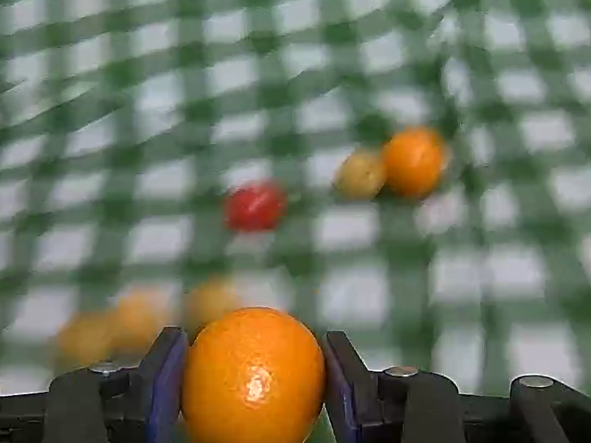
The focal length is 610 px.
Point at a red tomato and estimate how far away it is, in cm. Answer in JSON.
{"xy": [254, 209], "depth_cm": 33.7}
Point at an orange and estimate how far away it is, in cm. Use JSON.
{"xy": [254, 370], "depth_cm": 12.0}
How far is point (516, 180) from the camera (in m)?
0.34
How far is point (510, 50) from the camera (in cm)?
42.9
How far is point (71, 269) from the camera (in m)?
0.35
